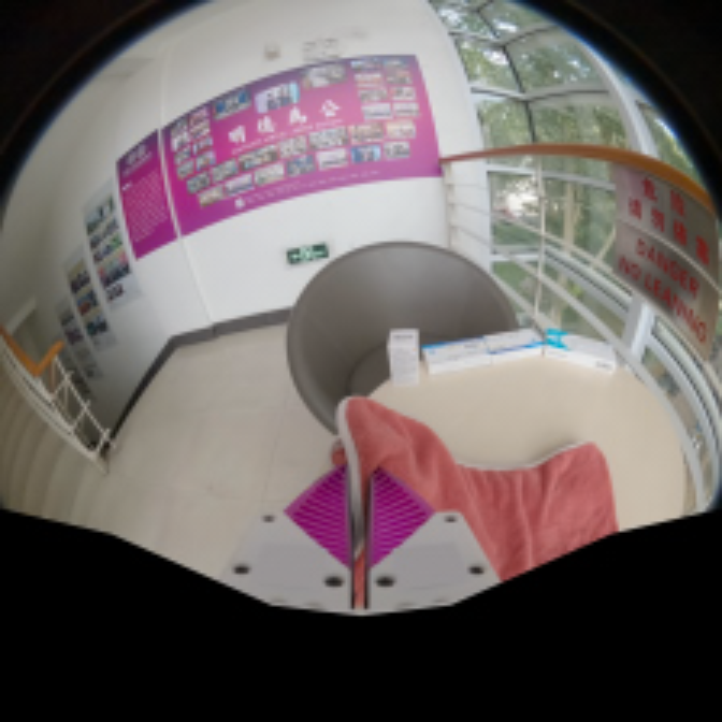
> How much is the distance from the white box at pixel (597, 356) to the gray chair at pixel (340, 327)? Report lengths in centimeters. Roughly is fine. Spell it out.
eighty centimetres
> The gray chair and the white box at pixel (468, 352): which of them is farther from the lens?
the gray chair
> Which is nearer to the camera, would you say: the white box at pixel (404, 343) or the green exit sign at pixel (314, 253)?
the white box
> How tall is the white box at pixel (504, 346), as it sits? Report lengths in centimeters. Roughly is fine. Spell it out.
two centimetres
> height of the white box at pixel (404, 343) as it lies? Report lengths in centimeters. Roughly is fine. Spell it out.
seven centimetres
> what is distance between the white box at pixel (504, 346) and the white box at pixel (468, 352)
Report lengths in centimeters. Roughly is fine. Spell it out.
seven centimetres
